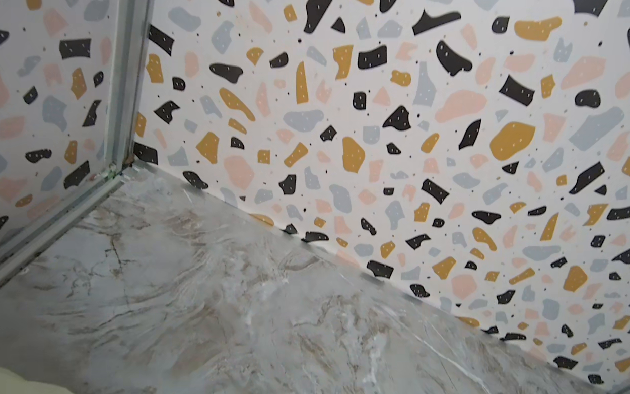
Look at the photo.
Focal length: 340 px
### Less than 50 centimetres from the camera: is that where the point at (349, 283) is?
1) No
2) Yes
1

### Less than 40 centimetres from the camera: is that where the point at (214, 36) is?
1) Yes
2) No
2

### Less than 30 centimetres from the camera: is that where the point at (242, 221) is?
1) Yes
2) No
2

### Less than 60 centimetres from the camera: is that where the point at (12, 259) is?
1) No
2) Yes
2

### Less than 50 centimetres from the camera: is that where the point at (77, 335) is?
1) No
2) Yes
2

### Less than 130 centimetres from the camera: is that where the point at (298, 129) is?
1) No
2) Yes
2

